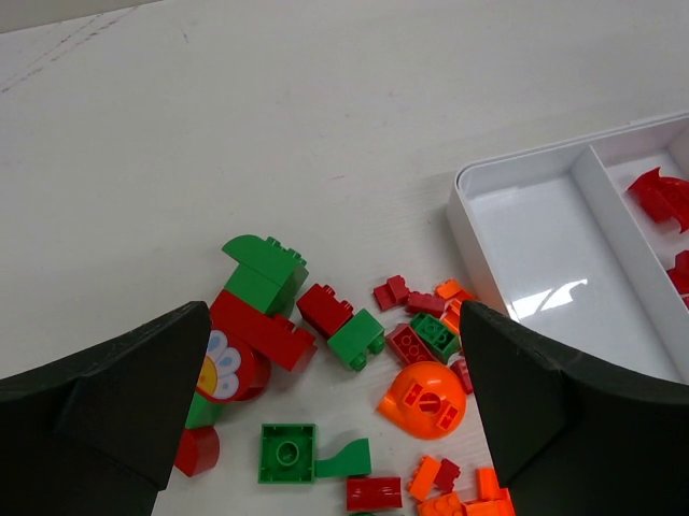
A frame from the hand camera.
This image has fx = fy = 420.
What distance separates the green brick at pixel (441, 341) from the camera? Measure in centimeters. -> 26.6 cm
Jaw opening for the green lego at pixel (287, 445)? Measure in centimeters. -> 3.1 cm
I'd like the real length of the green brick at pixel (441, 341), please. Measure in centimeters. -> 3.4 cm
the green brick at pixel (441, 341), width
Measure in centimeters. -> 1.7 cm
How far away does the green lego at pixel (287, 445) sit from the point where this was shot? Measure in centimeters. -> 24.5 cm
